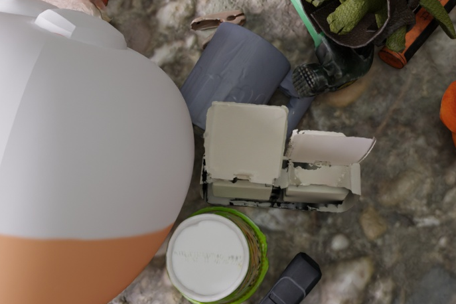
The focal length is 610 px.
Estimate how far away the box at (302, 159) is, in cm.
53.0
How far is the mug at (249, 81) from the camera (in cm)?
60.5
